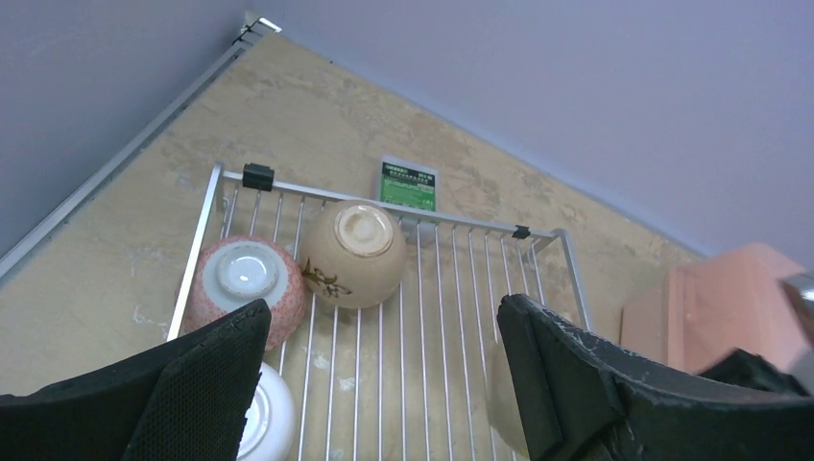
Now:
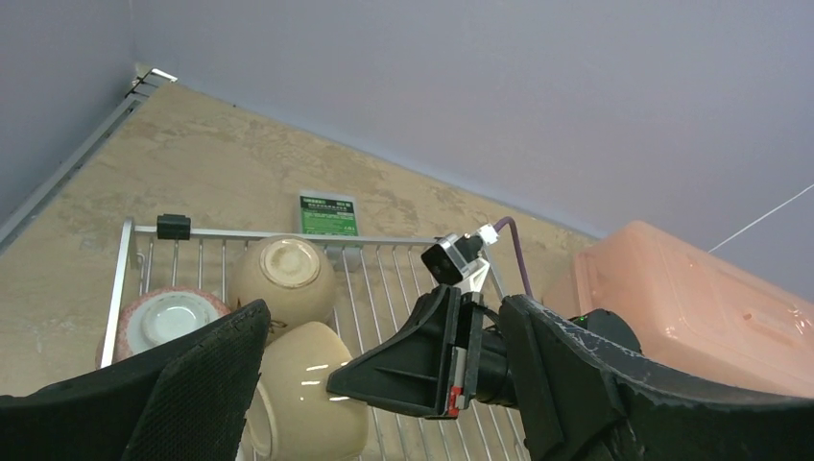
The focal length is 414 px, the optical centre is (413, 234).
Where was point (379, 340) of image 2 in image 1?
[441, 323]
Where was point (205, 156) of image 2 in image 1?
[297, 110]
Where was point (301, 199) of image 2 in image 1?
[384, 165]
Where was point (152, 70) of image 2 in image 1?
[259, 19]
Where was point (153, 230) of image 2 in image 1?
[239, 177]
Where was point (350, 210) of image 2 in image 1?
[431, 184]
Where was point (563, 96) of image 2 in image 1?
[692, 86]
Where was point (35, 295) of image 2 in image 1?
[134, 223]
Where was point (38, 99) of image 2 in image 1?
[157, 39]
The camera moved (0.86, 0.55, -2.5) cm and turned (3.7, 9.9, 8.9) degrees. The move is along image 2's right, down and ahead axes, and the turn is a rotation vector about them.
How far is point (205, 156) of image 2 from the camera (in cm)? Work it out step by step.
Match in image 1: (297, 110)
Lens distortion: small
With the camera's turn undone = (297, 110) rotated by (-3.7, -9.9, -8.9) degrees = (201, 157)
Parallax in x = 201 − 205 = -4 px, too small to triangulate
Depth ≈ 58.8 cm
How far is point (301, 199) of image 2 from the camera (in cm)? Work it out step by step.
Match in image 1: (384, 165)
Lens distortion: small
With the camera's turn undone = (384, 165) rotated by (-3.7, -9.9, -8.9) degrees = (303, 202)
Parallax in y = 202 − 199 = 3 px, too small to triangulate
Depth ≈ 55.3 cm
